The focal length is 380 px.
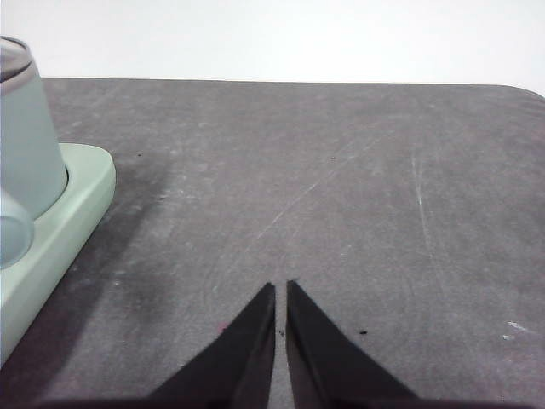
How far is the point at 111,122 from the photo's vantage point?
0.518 meters

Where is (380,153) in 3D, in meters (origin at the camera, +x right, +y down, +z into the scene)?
(0.120, -0.059, 0.456)

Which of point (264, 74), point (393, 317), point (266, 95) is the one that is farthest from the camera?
point (264, 74)

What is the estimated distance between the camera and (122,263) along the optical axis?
295mm

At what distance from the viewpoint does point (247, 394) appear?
7.5 cm

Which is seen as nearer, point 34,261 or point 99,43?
point 34,261

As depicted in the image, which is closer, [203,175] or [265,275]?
[265,275]

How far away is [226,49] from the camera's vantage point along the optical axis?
651 mm

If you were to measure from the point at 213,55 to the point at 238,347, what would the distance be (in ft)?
2.126

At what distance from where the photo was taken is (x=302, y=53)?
0.651m

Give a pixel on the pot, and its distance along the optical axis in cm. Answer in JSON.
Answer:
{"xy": [26, 145], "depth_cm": 23.5}

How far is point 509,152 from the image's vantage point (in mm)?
468

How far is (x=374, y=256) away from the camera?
0.307 m

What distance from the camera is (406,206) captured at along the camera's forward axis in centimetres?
36.6

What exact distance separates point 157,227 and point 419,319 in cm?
22.0

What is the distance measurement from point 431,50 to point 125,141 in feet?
1.667

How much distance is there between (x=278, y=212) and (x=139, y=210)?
0.128m

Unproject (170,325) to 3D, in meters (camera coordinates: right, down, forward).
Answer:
(-0.070, 0.079, 0.250)
